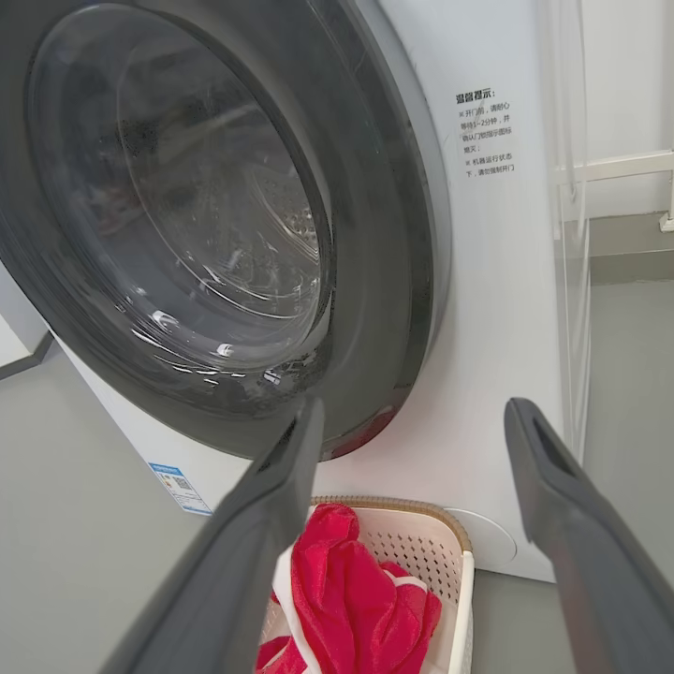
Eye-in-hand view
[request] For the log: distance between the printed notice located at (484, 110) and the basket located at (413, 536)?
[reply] Approximately 42.5cm
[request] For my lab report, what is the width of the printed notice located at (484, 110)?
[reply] Approximately 3.0cm
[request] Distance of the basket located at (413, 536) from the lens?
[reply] Approximately 52.3cm
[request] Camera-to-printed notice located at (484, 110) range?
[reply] Approximately 26.2cm
